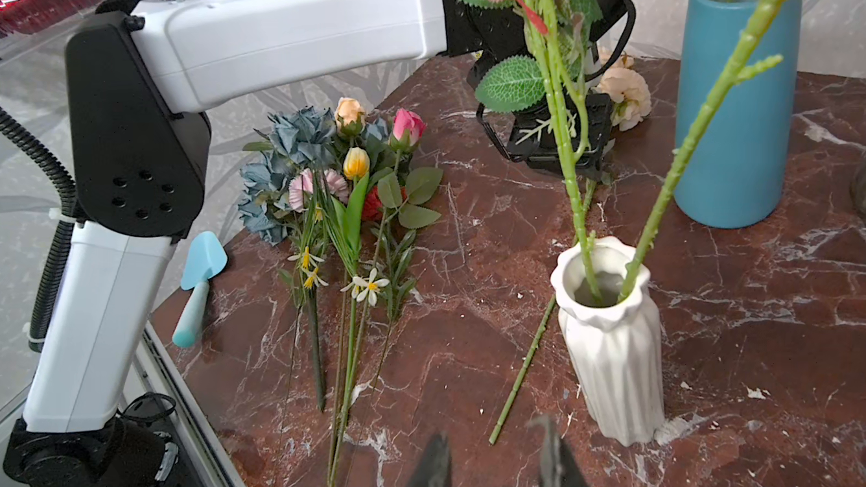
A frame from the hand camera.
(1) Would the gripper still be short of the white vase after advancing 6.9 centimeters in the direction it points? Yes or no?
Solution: Yes
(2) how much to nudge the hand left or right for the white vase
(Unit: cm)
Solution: right 6.3
